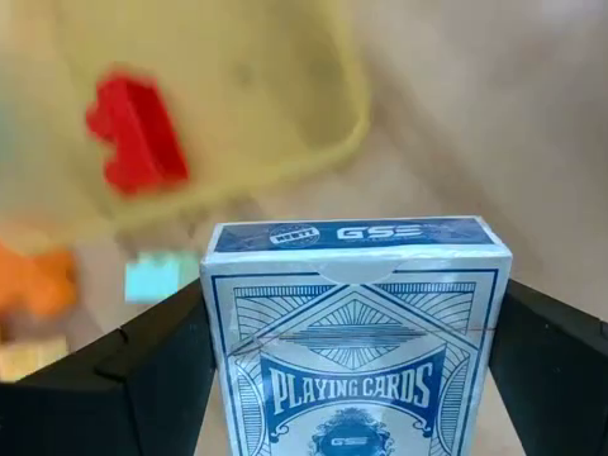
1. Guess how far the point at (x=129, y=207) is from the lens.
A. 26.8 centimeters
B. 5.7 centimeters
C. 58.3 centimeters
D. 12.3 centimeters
A
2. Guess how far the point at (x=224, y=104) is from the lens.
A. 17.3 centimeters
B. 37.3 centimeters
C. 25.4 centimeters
C
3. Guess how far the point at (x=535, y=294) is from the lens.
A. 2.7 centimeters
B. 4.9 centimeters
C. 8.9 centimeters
C
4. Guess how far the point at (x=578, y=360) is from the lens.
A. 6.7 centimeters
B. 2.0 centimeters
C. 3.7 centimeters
A
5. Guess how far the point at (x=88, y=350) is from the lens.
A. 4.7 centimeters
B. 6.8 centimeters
B
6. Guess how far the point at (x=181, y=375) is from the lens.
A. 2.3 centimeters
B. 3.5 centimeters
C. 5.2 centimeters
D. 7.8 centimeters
D
